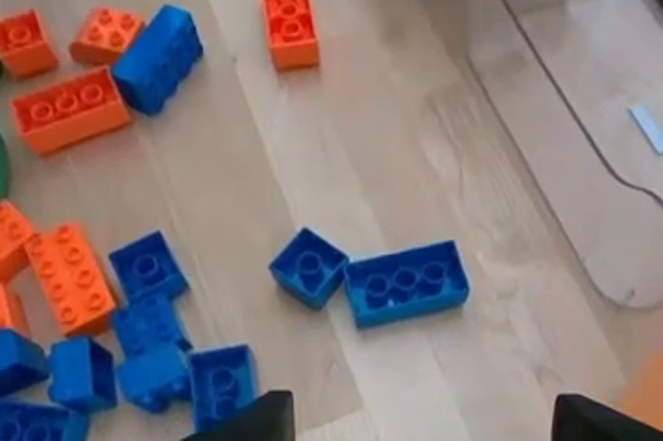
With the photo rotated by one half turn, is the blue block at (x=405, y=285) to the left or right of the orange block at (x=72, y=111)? Left.
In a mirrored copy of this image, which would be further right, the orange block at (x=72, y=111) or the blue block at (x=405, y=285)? The orange block.
